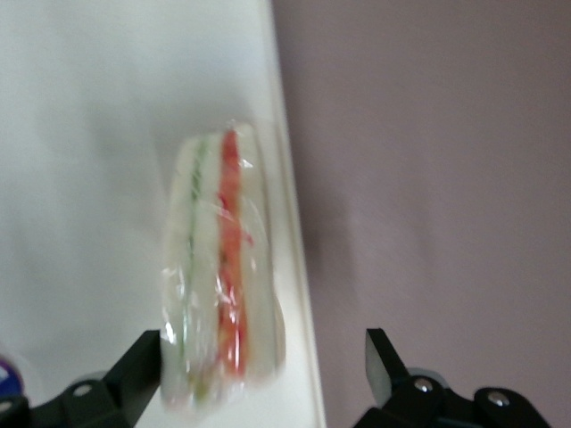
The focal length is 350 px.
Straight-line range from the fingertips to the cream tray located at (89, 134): 7 inches.
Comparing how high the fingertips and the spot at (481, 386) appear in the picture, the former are higher.
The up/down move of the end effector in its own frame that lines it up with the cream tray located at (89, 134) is 4 inches up.
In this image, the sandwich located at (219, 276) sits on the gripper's left.
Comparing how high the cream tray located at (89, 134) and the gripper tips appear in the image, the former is higher.
